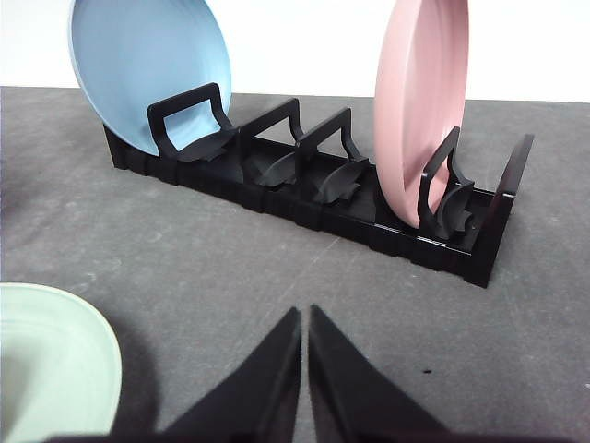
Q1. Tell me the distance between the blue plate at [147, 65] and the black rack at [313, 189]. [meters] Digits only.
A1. 0.239

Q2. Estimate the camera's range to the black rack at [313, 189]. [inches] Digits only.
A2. 14.7

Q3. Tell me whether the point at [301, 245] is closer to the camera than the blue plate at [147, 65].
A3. yes

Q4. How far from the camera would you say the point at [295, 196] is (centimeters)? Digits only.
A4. 37.9

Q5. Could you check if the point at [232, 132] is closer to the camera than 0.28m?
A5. no

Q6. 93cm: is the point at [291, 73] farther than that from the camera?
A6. no

